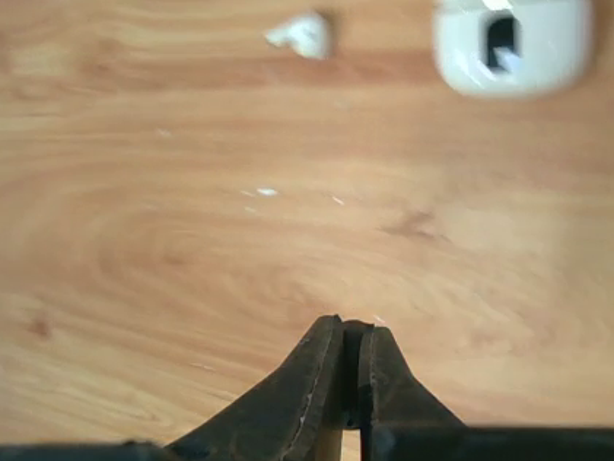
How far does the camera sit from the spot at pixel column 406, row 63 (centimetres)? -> 24.9
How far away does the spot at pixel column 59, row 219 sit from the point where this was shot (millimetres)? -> 382
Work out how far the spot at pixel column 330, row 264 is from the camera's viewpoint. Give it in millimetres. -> 280
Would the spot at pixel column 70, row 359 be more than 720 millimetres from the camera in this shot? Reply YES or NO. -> NO
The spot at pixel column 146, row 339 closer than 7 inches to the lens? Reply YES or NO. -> NO
